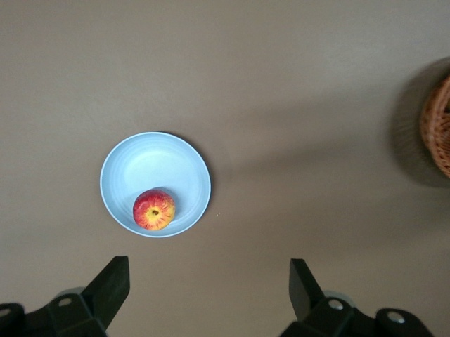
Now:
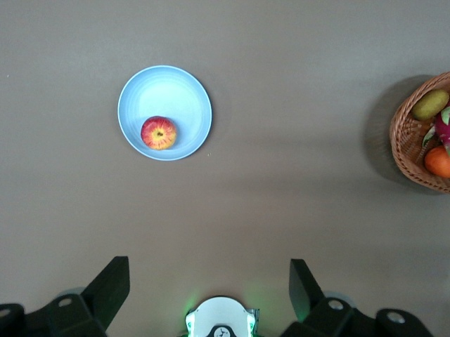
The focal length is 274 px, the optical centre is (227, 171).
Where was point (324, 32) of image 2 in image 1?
[313, 44]
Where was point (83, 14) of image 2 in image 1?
[38, 101]
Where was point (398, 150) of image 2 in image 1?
[441, 157]
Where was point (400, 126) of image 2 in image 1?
[437, 129]
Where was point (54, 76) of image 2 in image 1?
[25, 175]
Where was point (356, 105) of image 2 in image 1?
[373, 115]
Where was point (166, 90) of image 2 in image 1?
[150, 157]
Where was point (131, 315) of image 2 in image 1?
out of view
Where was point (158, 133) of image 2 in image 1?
[153, 212]
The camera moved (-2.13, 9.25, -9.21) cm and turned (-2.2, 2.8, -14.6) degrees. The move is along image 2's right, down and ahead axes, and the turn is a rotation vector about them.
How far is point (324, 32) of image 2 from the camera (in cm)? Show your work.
Match in image 1: (313, 44)
Lens distortion: small
With the camera's turn undone = (313, 44) rotated by (2.2, -2.8, 14.6) degrees = (330, 58)
Disparity in y = 58 - 32 = 26 px
Pixels from centre = 58 - 171 = -113 px
Depth = (focal length * move down - pixels from centre * move ahead) / disparity = (274 * 9.25 - (-113) * (-9.21)) / 26 = (2534.5 - 1040.73) / 26 = 1493.77 / 26 = 57.5 cm
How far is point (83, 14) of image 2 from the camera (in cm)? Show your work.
Match in image 1: (38, 101)
Lens distortion: small
With the camera's turn undone = (38, 101) rotated by (2.2, -2.8, 14.6) degrees = (41, 38)
Disparity in x = 41 - 83 = -42 px
Pixels from centre = 41 - 227 = -186 px
Depth = (focal length * move right - pixels from centre * move ahead) / disparity = (274 * (-2.13) - (-186) * (-9.21)) / (-42) = (-583.62 - 1713.06) / (-42) = -2296.68 / (-42) = 54.7 cm
